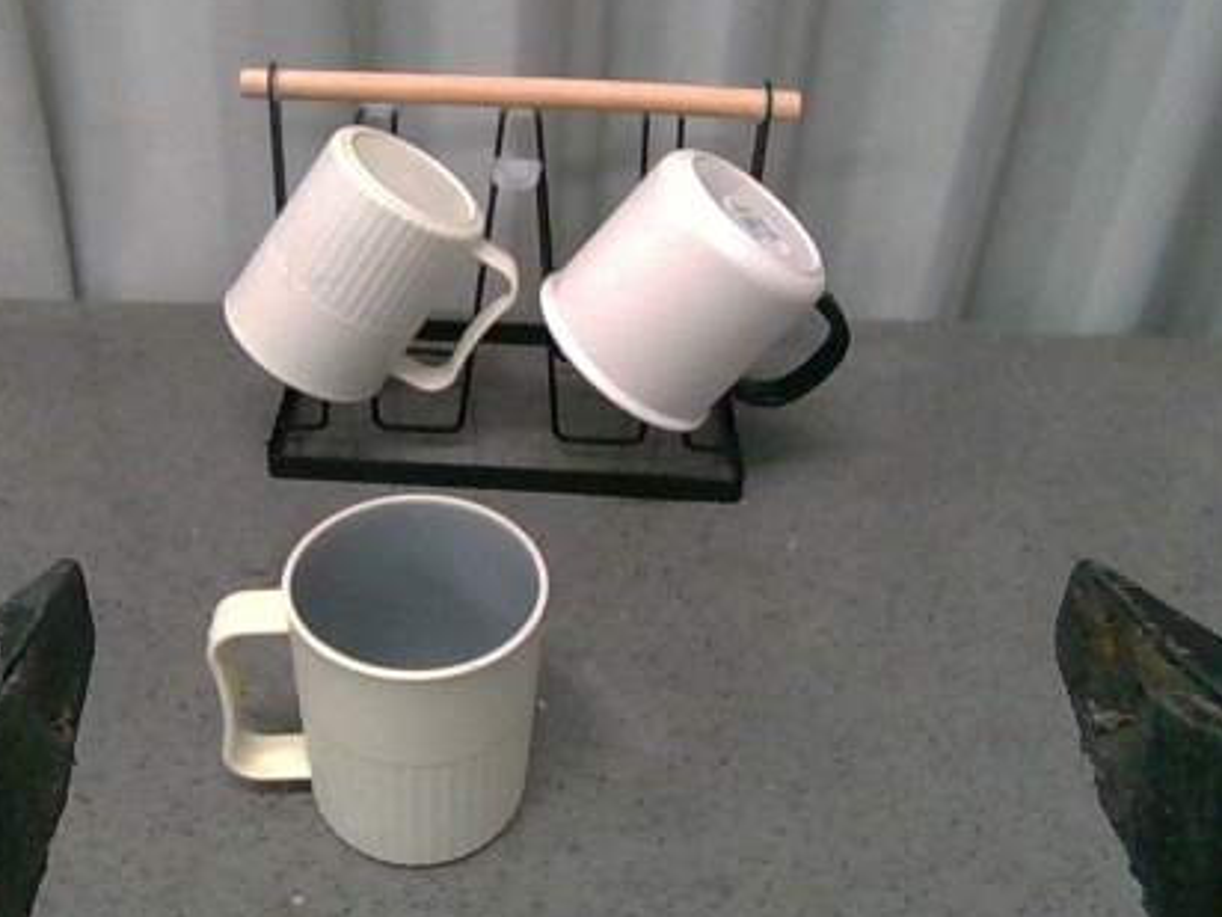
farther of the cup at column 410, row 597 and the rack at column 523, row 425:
rack
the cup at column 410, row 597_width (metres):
0.10
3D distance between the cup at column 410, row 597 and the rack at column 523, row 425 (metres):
0.19
